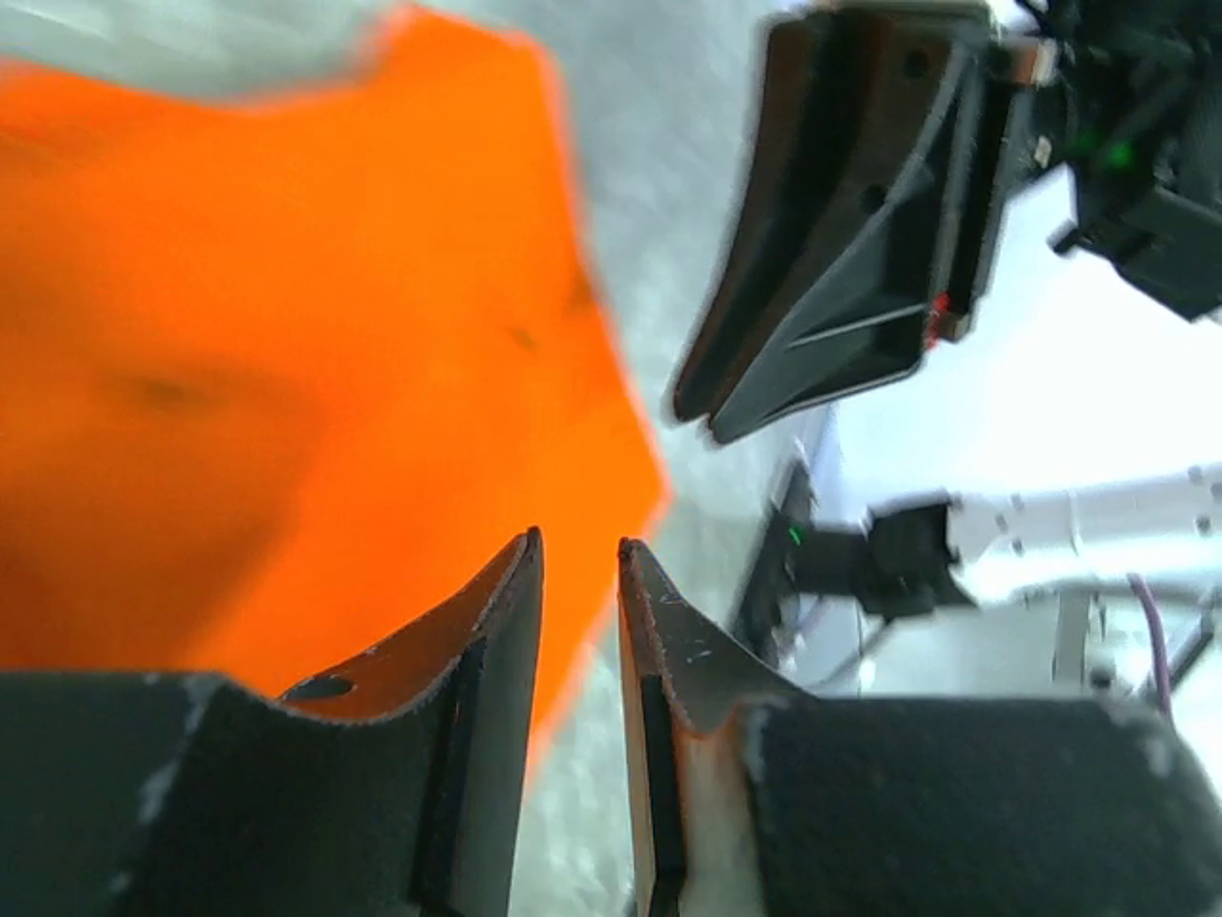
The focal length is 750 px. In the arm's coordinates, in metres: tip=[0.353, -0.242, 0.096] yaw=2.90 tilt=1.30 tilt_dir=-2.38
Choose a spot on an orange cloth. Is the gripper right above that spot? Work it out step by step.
Orange cloth: pixel (308, 358)
Where the gripper would land: (315, 540)
Error right in the picture ≈ -0.006 m
Error up in the picture ≈ 0.044 m
Picture right, in the arm's axes = (cos(yaw), sin(yaw)) = (cos(2.90), sin(2.90)) = (-0.971, 0.239)
Picture up, in the arm's axes = (-sin(yaw), cos(yaw)) = (-0.239, -0.971)
Move = error right × picture right + error up × picture up = -0.006 × (-0.971, 0.239) + 0.044 × (-0.239, -0.971) = (-0.005, -0.044) m
Goal = tip + move = (0.353, -0.242) + (-0.005, -0.044) = (0.348, -0.286) m
Length of the move = √((-0.005)² + (-0.044)²) = 0.044 m
Lined up (within 0.02 m)? 0.044 ≥ 0.02, so no
